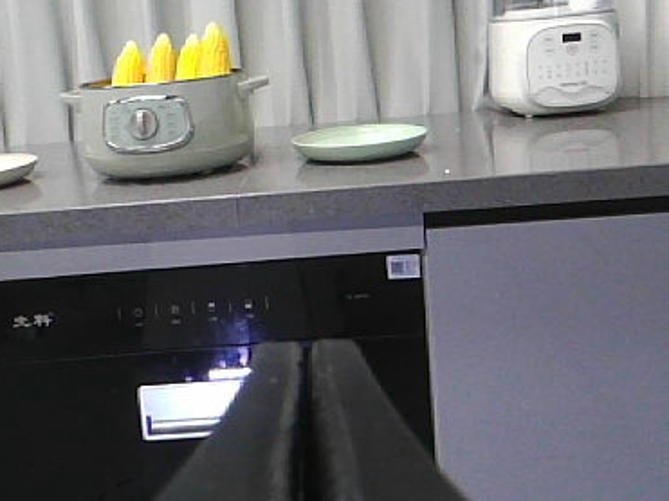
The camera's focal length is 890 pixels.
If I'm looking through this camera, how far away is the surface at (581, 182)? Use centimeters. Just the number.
101.8

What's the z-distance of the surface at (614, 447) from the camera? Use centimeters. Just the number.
110.4

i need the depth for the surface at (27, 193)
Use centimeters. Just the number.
122.4

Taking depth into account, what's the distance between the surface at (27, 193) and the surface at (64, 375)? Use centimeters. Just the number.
25.6

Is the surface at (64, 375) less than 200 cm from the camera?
Yes

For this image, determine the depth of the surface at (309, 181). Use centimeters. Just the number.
114.9

